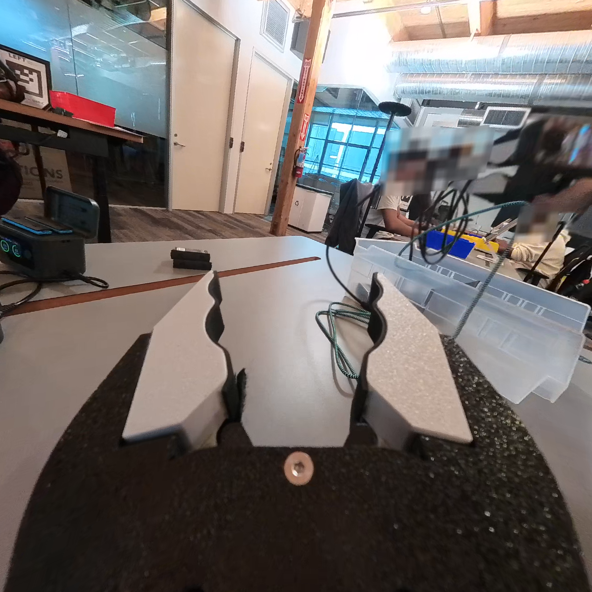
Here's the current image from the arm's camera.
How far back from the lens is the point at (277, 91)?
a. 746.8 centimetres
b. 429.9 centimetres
b
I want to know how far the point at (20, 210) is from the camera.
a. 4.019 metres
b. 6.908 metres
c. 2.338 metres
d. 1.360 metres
c
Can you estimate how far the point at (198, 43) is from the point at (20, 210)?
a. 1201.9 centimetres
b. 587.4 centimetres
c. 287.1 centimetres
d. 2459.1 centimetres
c
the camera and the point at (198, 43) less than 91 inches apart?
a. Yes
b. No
b
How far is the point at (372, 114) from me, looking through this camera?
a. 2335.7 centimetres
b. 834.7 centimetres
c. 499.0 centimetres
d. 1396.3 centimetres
c
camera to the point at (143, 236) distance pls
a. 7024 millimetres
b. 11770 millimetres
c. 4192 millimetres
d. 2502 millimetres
d
